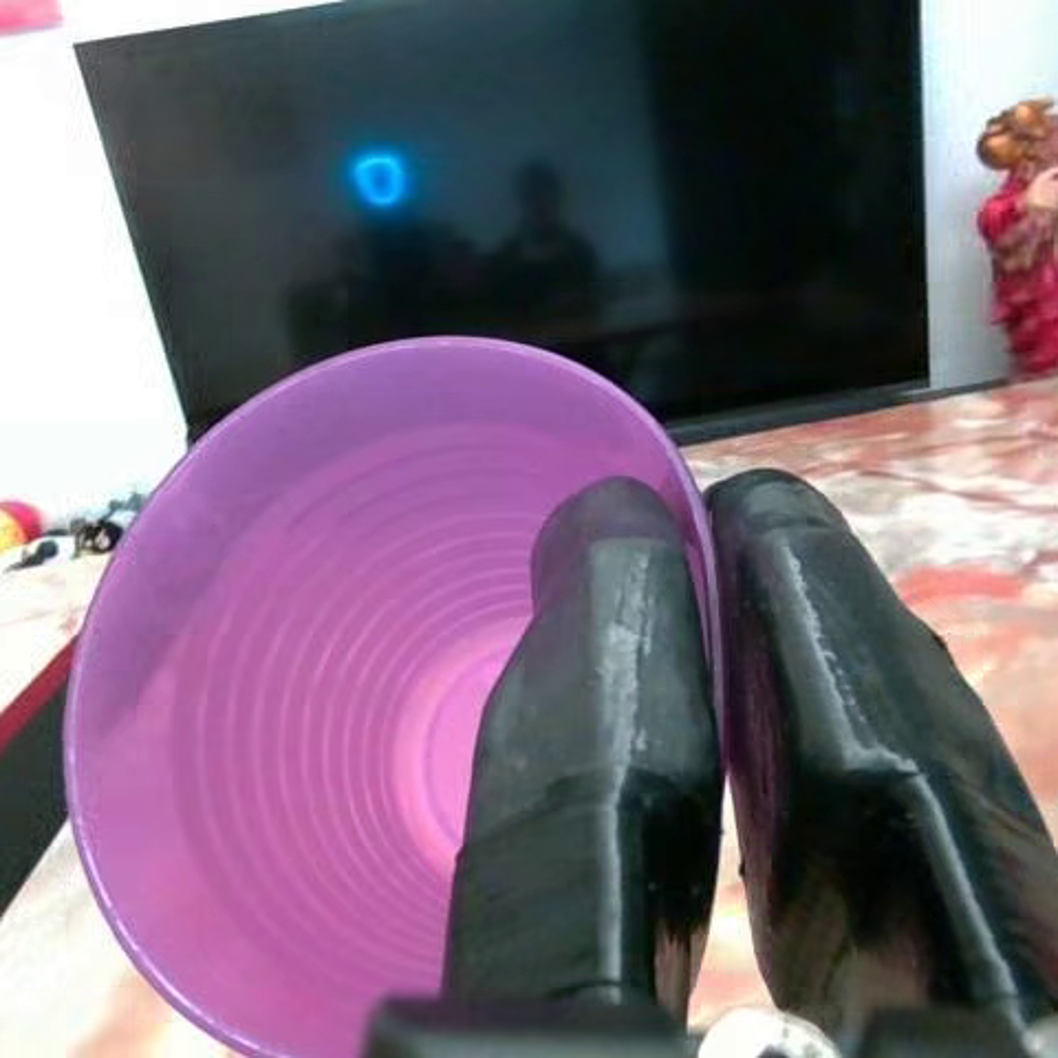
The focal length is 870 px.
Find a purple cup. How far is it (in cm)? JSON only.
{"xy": [307, 618], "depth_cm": 12.7}
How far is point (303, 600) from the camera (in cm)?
12.6
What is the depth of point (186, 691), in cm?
11.3
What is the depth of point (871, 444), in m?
0.75
